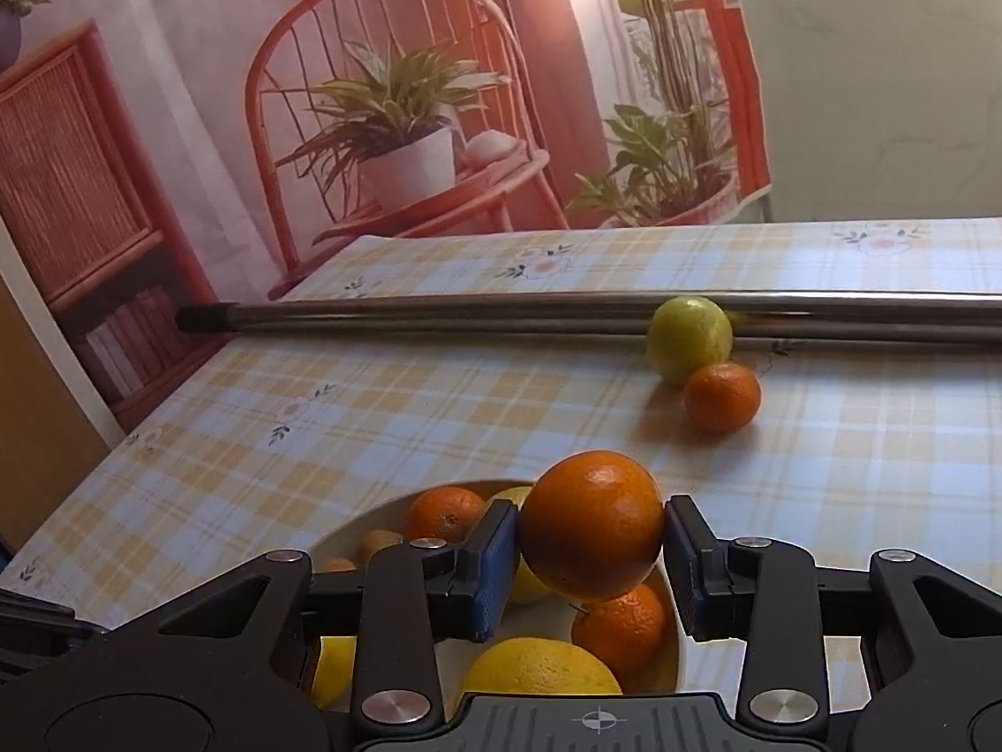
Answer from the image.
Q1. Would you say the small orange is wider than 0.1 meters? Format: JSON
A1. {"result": false}

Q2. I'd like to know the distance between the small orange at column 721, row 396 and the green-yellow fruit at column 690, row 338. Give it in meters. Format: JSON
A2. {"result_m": 0.041}

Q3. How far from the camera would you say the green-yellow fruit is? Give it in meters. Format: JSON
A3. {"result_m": 0.337}

